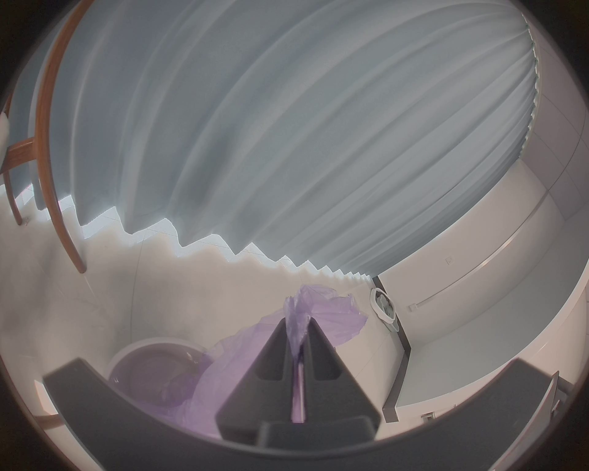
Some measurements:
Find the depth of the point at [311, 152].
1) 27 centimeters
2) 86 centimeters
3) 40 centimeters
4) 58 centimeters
3) 40 centimeters
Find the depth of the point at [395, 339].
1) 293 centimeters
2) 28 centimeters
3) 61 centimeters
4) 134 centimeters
4) 134 centimeters
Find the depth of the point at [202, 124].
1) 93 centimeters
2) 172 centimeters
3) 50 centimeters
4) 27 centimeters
4) 27 centimeters
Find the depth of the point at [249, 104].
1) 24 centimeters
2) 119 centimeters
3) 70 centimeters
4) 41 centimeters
1) 24 centimeters
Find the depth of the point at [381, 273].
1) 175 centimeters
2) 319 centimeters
1) 175 centimeters
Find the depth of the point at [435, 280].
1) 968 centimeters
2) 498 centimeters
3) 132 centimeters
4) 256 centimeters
3) 132 centimeters
